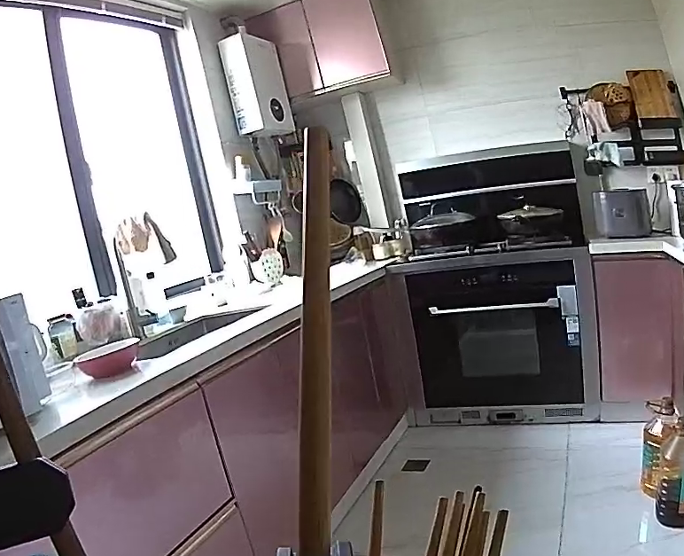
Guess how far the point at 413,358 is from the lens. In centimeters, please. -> 241
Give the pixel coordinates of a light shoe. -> Can't see any light shoe.
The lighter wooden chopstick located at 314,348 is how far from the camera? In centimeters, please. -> 11
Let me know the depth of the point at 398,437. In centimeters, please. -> 235
